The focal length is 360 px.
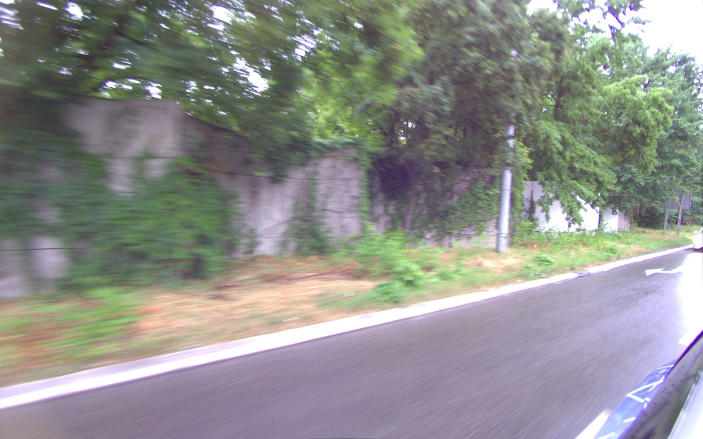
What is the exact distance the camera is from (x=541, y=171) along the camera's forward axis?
626 inches

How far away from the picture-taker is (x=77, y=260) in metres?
6.09

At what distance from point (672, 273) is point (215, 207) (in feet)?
40.5

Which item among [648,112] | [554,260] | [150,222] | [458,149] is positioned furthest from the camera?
[648,112]

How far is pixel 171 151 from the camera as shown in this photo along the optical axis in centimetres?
620

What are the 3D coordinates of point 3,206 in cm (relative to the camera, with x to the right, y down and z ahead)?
(-520, -13, 551)

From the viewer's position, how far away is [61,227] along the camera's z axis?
605 cm

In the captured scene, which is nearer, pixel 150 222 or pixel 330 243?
pixel 150 222

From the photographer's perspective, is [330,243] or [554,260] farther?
[554,260]

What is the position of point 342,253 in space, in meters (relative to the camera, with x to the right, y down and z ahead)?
(-0.11, 0.96, 9.41)

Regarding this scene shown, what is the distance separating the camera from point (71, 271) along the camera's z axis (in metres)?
5.66

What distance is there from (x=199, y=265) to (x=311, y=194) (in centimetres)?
380

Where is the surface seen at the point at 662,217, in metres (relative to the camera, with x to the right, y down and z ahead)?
(29.02, 0.22, 33.42)

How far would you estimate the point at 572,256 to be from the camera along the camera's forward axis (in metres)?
12.3

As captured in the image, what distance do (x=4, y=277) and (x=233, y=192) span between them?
3.87m

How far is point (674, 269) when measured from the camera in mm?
11233

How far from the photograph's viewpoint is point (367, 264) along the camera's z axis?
8.00 metres

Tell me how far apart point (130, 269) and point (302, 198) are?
455cm

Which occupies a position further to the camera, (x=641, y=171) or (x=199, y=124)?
(x=641, y=171)

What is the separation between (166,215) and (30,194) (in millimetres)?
2092

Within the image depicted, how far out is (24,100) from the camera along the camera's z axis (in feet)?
18.7

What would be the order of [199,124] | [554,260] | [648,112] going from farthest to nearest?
1. [648,112]
2. [554,260]
3. [199,124]

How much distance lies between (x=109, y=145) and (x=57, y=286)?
7.72 ft
